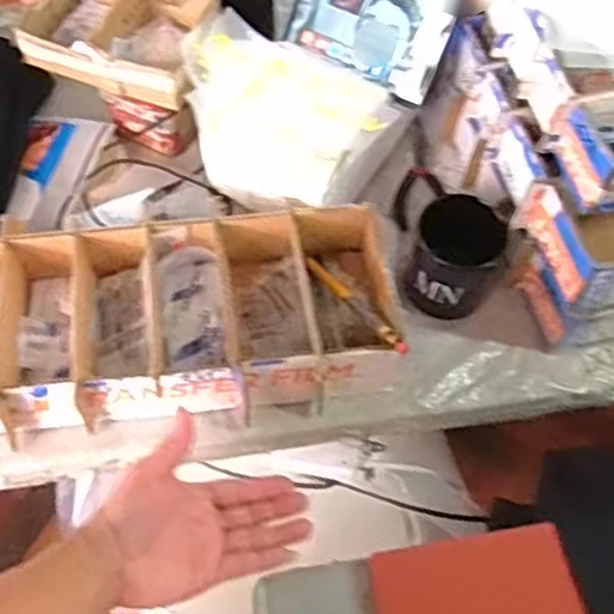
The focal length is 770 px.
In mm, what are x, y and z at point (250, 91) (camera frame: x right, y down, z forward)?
(-54, -206, 721)

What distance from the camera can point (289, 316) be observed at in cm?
74.8

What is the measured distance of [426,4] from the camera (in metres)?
0.711

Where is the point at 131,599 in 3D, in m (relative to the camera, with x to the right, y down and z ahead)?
(-0.122, 0.201, 0.552)

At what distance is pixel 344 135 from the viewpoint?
2.311ft

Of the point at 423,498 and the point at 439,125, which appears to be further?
the point at 423,498

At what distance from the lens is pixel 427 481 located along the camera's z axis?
1047 mm

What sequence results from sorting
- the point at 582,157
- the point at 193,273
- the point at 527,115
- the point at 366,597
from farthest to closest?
the point at 193,273 > the point at 527,115 > the point at 582,157 > the point at 366,597

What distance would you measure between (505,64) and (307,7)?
20.8 centimetres

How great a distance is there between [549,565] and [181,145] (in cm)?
54.4

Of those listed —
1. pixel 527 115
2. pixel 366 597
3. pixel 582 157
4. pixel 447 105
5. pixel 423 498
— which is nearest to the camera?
pixel 366 597

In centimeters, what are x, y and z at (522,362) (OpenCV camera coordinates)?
(19.9, 5.0, 73.2)

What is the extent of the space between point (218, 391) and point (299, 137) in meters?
0.246

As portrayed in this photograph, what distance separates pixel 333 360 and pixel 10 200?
391 millimetres

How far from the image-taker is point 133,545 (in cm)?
56.3

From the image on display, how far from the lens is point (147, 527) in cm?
57.1

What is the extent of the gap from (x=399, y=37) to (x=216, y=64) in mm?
179

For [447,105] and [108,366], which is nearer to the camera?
[108,366]

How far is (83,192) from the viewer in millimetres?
783

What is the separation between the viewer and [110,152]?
0.802 meters

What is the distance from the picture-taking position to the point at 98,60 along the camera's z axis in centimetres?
70.9

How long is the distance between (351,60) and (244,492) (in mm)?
424

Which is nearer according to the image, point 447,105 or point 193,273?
point 193,273
